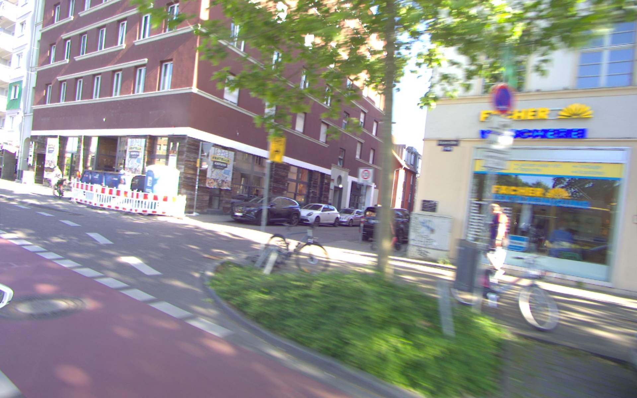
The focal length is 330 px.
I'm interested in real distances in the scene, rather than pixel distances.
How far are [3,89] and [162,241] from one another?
3790 centimetres

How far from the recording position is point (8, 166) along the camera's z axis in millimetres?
31519

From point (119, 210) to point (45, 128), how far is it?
59.2 feet

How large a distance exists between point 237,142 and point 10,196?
1184 cm

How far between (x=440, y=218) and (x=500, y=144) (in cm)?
560

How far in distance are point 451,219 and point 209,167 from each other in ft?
43.5

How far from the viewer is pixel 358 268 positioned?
824cm

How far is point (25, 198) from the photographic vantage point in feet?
56.1

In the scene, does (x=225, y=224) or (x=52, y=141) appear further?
(x=52, y=141)

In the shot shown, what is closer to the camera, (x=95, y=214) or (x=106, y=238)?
(x=106, y=238)

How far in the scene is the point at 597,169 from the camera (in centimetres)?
836

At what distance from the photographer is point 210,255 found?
833cm

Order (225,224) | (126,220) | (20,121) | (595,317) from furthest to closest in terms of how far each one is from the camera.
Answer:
(20,121) > (225,224) > (126,220) > (595,317)

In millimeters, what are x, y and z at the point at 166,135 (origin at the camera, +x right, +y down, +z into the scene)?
(-8382, -3777, 17825)

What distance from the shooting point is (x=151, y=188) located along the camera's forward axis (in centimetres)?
1708

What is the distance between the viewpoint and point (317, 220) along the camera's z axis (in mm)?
20824

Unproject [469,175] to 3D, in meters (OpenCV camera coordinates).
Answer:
(4.54, -0.93, 9.95)

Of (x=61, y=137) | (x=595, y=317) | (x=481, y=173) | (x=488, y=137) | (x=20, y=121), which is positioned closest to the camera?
(x=488, y=137)

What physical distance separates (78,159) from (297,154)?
15351mm

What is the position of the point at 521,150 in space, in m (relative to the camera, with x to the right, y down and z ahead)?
(5.66, -1.56, 9.21)

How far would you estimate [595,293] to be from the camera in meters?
8.02

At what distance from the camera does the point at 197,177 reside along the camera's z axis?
1738cm

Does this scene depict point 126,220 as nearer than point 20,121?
Yes
